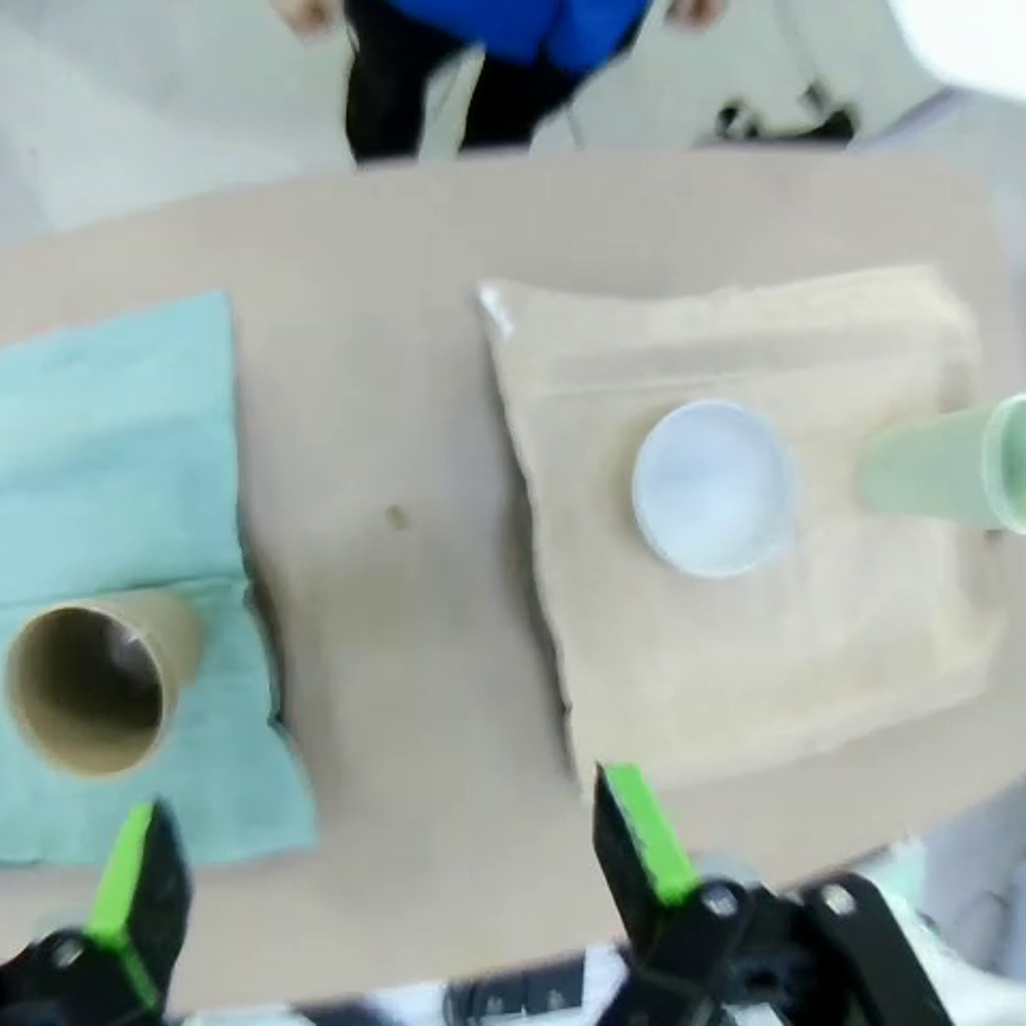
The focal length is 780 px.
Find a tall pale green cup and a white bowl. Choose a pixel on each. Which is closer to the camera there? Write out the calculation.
Tall pale green cup: pixel (980, 464), depth ≈ 38.2 cm
White bowl: pixel (714, 469), depth ≈ 50.7 cm
Depths: 38.2 < 50.7
Closer to the camera: tall pale green cup
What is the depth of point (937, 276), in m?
0.555
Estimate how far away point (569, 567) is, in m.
0.511
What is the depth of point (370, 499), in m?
0.507
